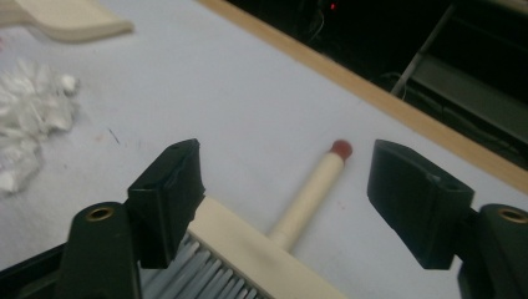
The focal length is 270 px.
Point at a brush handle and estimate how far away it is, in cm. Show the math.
Position in the image: (288, 228)
Endpoints: (303, 187), (322, 201)
Size in pixels = √((322 - 303)² + (201 - 187)²) = 24 px
Physical size ≈ 2.0 cm
Distance from the camera = focal length · physical size / size in pixels = 270 · 2.0 / 24 = 22.5 cm
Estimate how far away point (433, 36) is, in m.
1.333
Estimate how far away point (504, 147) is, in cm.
147.2
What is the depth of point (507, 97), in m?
1.269
